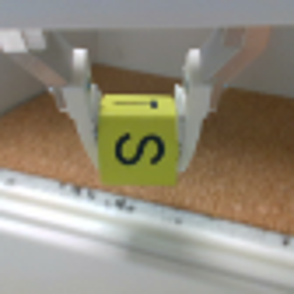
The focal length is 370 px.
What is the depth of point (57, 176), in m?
0.246
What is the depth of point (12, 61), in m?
0.335
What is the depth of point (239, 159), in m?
0.299
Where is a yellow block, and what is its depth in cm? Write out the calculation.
Location: (138, 145)
Opposite edges: (99, 140), (176, 140)
Size in pixels = 176 - 99 = 77 px
Actual size ≈ 3.5 cm
Distance = focal length · actual size / size in pixels = 370 · 3.5 / 77 = 16.8 cm
